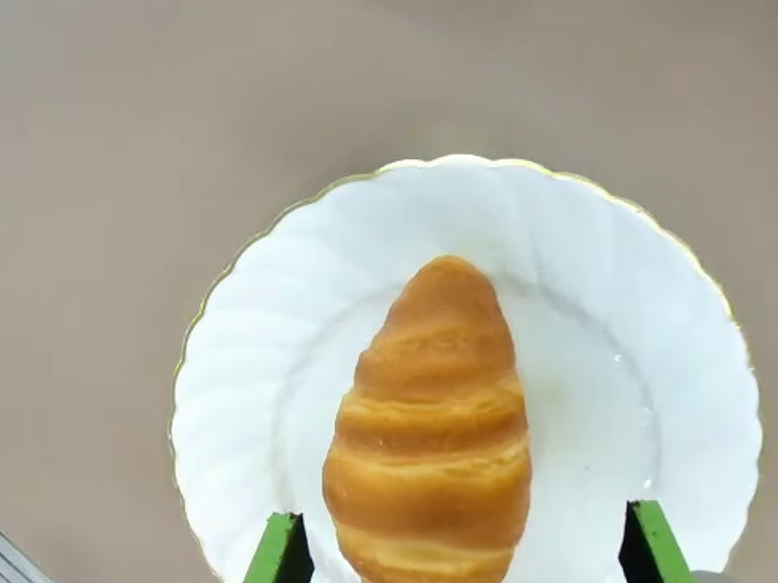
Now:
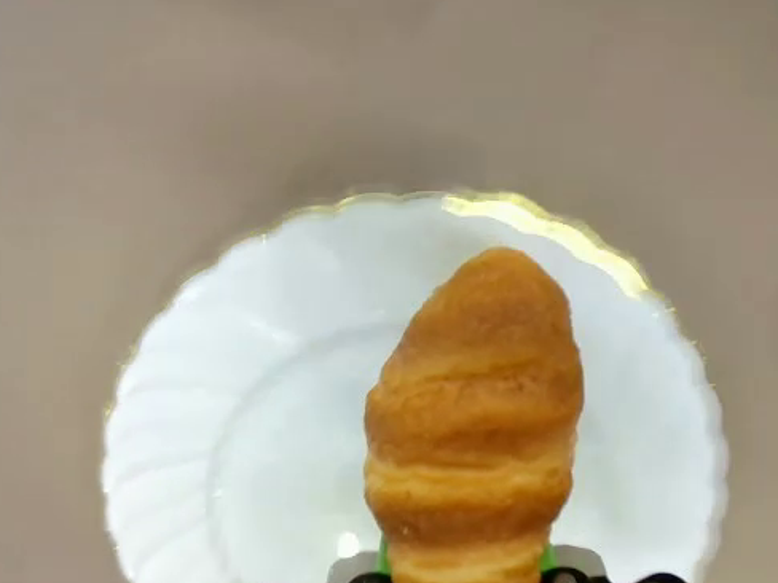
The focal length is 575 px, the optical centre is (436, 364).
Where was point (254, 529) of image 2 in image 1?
[315, 454]
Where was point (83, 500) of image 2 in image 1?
[146, 411]
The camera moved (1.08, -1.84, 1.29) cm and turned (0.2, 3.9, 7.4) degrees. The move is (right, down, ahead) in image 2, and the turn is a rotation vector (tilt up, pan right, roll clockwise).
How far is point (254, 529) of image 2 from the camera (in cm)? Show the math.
Same point in image 1: (315, 454)
Lens distortion: too large to triangulate
Estimated depth ≈ 19.4 cm
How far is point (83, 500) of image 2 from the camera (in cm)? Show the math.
Same point in image 1: (146, 411)
Lens distortion: too large to triangulate
Estimated depth ≈ 19.9 cm
